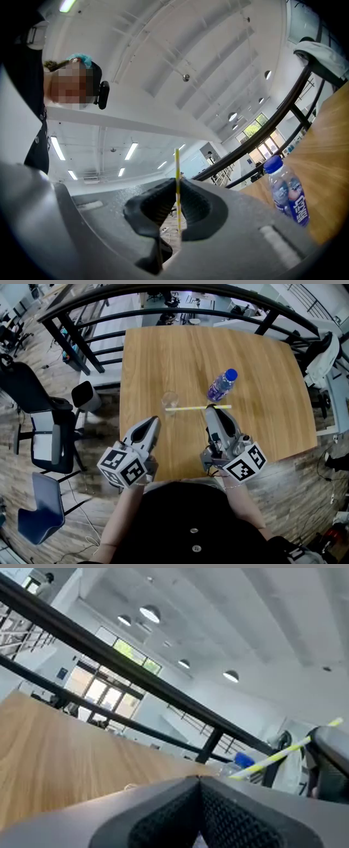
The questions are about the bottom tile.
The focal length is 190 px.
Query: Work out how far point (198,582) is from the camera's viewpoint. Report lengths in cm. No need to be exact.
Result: Approximately 419 centimetres.
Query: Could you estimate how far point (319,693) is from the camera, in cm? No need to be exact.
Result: Close to 481 centimetres.
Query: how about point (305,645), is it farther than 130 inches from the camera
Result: yep
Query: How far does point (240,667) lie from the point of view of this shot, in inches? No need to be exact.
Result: I'd say 266 inches.
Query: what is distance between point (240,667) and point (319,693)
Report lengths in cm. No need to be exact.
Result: Close to 289 centimetres.
